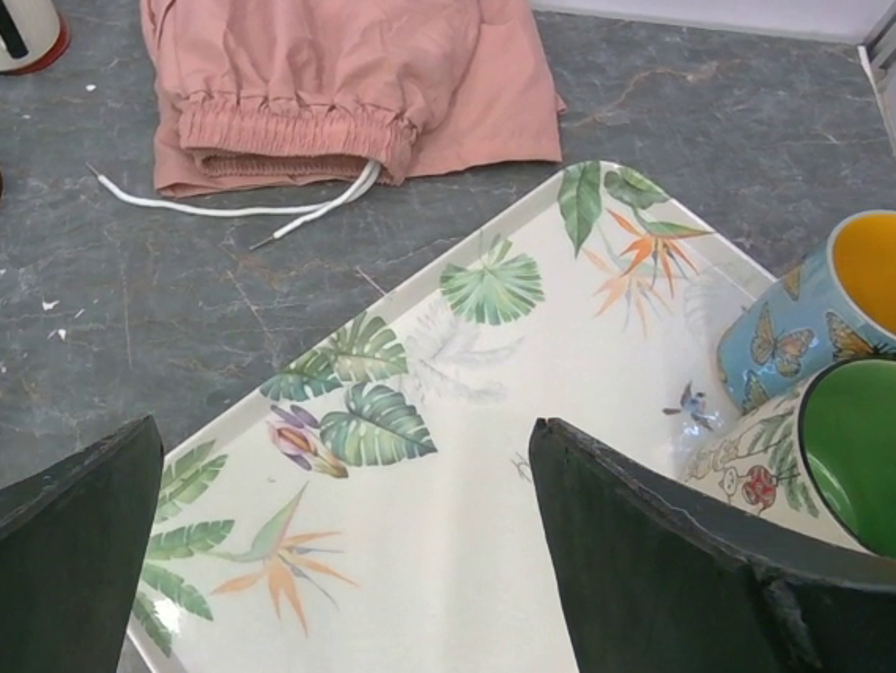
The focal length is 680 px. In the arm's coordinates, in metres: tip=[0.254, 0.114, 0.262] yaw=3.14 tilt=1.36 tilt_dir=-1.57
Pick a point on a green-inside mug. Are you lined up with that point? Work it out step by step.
Green-inside mug: at (871, 459)
Spot straight below the gripper: (349, 594)
Error right in the image ≈ 0.280 m
Error up in the image ≈ 0.062 m
Image right, in the arm's axes = (cos(yaw), sin(yaw)) = (cos(3.14), sin(3.14)) = (-1.000, 0.002)
Image up, in the arm's axes = (-sin(yaw), cos(yaw)) = (-0.002, -1.000)
Move = error right * image right + error up * image up = 0.280 * (-1.000, 0.002) + 0.062 * (-0.002, -1.000) = (-0.280, -0.061) m
Target = tip + move = (0.254, 0.114) + (-0.280, -0.061) = (-0.026, 0.053) m
Distance to move = sqrt((-0.280)^2 + (-0.061)^2) = 0.287 m
Lined up (within 0.02 m)? 0.287 >= 0.02, so no
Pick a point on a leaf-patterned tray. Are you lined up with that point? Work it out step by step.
Leaf-patterned tray: at (347, 601)
Spot straight below the gripper: (349, 594)
Error right in the image ≈ -0.001 m
Error up in the image ≈ -0.003 m
Image right, in the arm's axes = (cos(yaw), sin(yaw)) = (cos(3.14), sin(3.14)) = (-1.000, 0.002)
Image up, in the arm's axes = (-sin(yaw), cos(yaw)) = (-0.002, -1.000)
Move = error right * image right + error up * image up = -0.001 * (-1.000, 0.002) + (-0.003) * (-0.002, -1.000) = (0.001, 0.003) m
Target = tip + move = (0.254, 0.114) + (0.001, 0.003) = (0.255, 0.117) m
Distance to move = sqrt(0.001^2 + 0.003^2) = 0.003 m
Lined up (within 0.02 m)? 0.003 < 0.02, so yes
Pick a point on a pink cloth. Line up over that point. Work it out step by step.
Pink cloth: at (328, 70)
Spot straight below the gripper: (349, 594)
Error right in the image ≈ -0.016 m
Error up in the image ≈ 0.340 m
Image right, in the arm's axes = (cos(yaw), sin(yaw)) = (cos(3.14), sin(3.14)) = (-1.000, 0.002)
Image up, in the arm's axes = (-sin(yaw), cos(yaw)) = (-0.002, -1.000)
Move = error right * image right + error up * image up = -0.016 * (-1.000, 0.002) + 0.340 * (-0.002, -1.000) = (0.015, -0.340) m
Target = tip + move = (0.254, 0.114) + (0.015, -0.340) = (0.269, -0.226) m
Distance to move = sqrt(0.015^2 + (-0.340)^2) = 0.340 m
Already lined up (within 0.02 m)? 0.340 >= 0.02, so no
